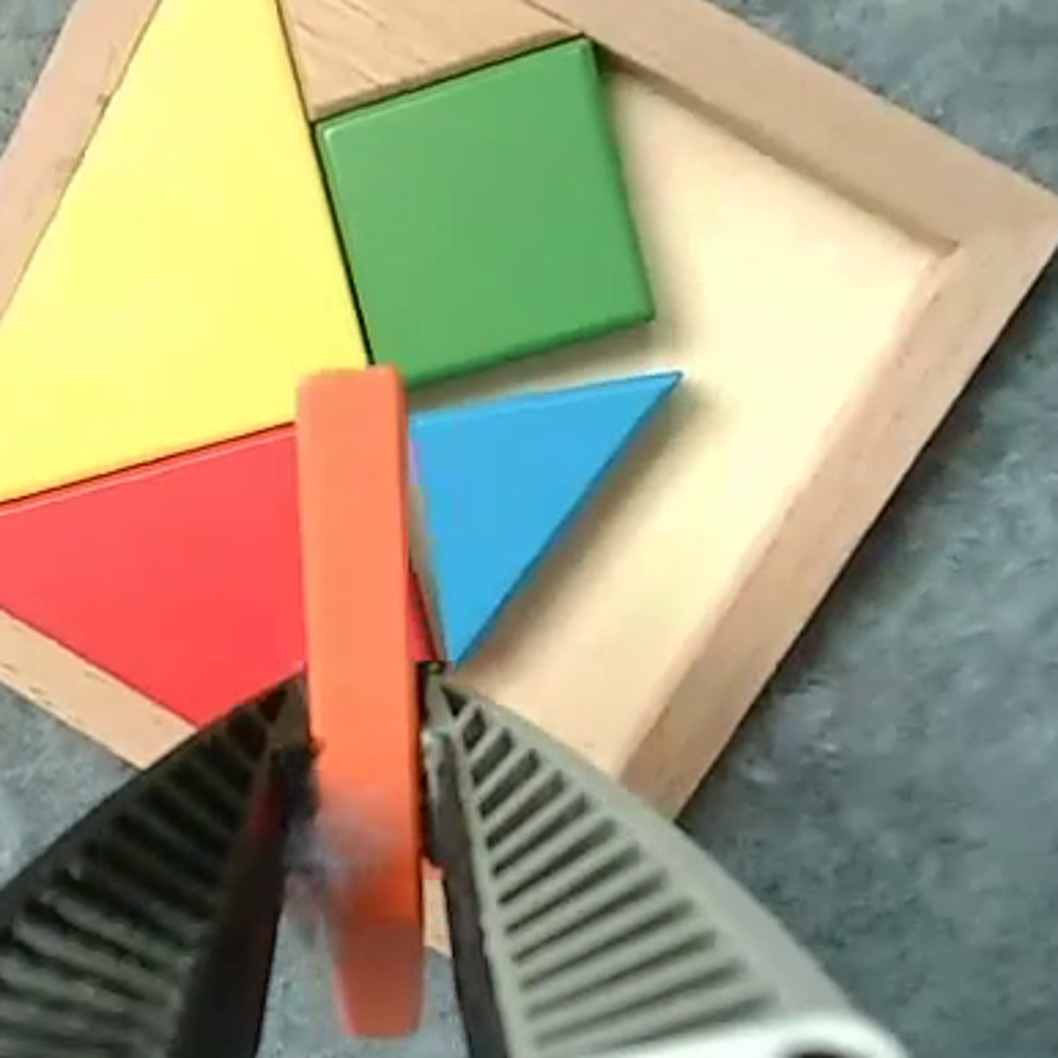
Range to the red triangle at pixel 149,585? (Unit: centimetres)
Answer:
Close to 17cm.
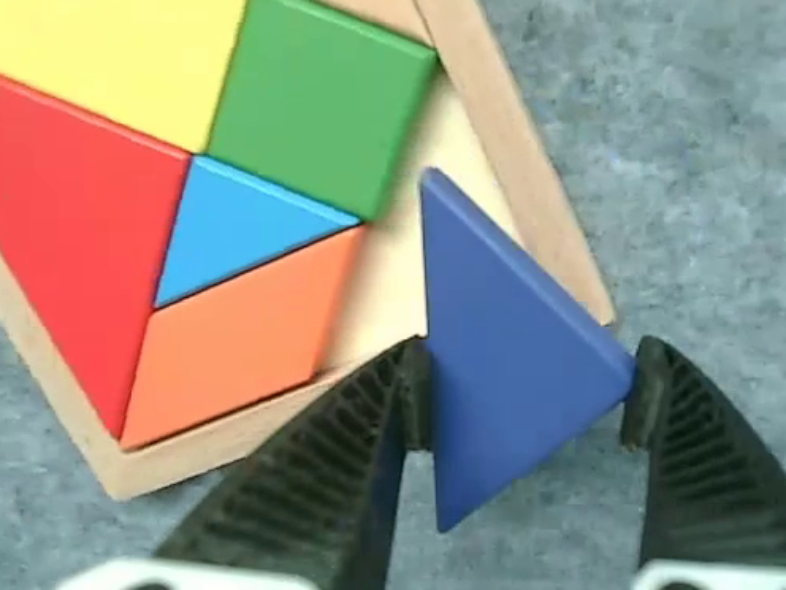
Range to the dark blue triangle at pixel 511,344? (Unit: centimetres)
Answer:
Close to 12cm.
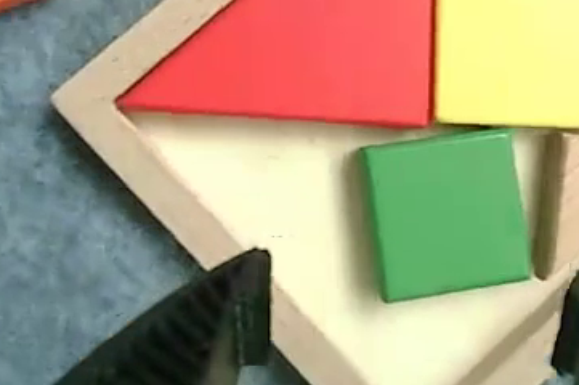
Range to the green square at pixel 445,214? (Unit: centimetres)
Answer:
Close to 16cm.
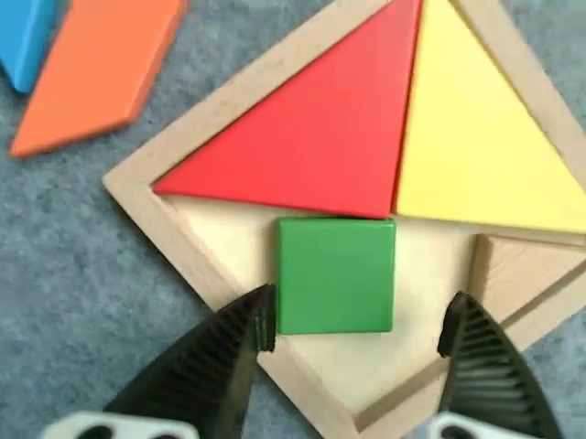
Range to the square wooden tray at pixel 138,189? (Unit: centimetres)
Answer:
Close to 12cm.
